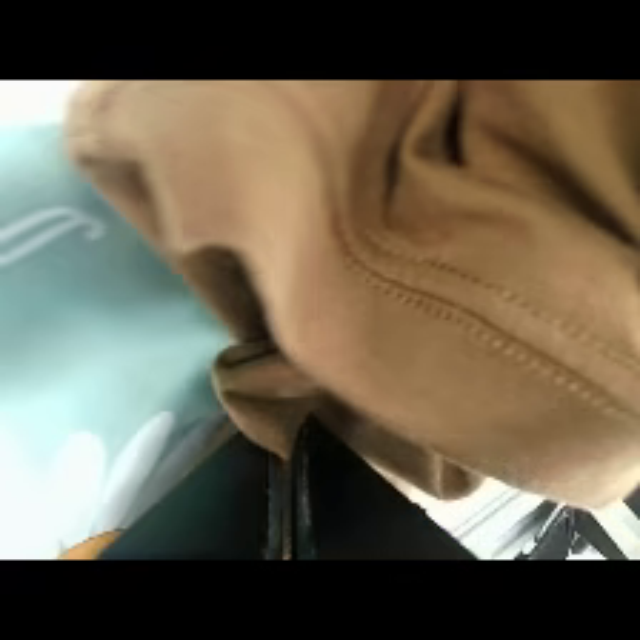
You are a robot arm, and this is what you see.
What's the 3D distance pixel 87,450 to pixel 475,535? 16.5 in
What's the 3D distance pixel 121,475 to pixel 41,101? 4.2 in
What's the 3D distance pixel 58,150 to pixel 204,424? 3.8 in
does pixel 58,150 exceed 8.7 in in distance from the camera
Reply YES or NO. NO
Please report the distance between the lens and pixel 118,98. 4.7 in
